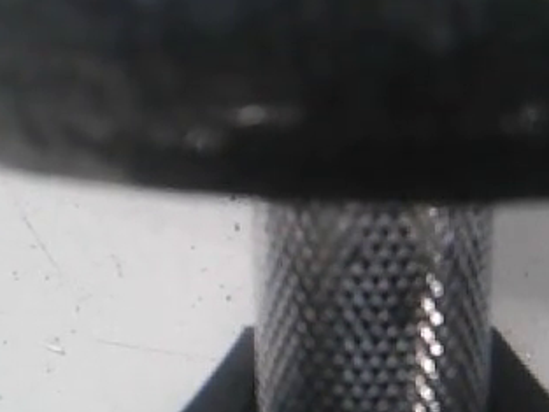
So how far away from us is the spot at (544, 220) in this picture? -> about 0.143 meters
When you look at this picture and think about how far things are from the camera, which would you say is nearer, the spot at (207, 297) or the knurled bar at pixel (376, 304)? -> the knurled bar at pixel (376, 304)
please estimate depth for the spot at (155, 277) -> about 0.169 meters
depth of the spot at (195, 227) -> about 0.165 meters
Please tell me the depth of the spot at (367, 400) as seen from the camera. -> about 0.084 meters
Camera distance of the spot at (158, 367)? -> about 0.172 meters
Tell me how far into the scene the spot at (546, 288) sits, measured from the camera. -> about 0.144 meters
Let me check the distance from the spot at (155, 277) to the knurled bar at pixel (376, 304). -> about 0.091 meters
